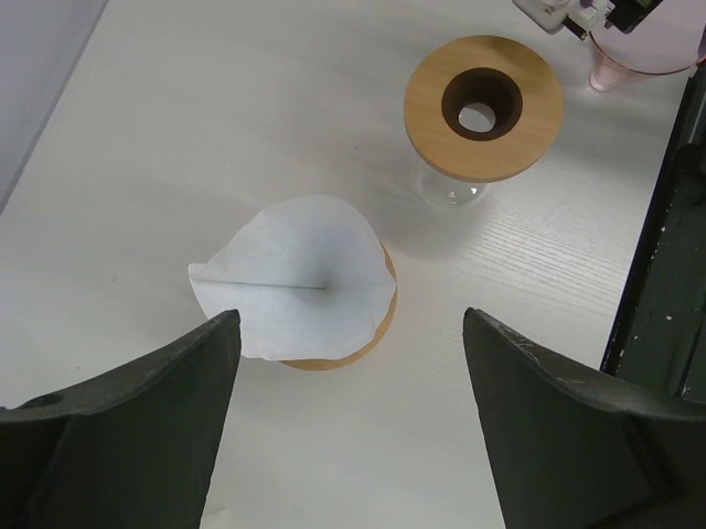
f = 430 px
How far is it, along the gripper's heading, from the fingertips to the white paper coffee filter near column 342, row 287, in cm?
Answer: 6.4 cm
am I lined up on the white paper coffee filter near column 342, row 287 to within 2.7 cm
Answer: no
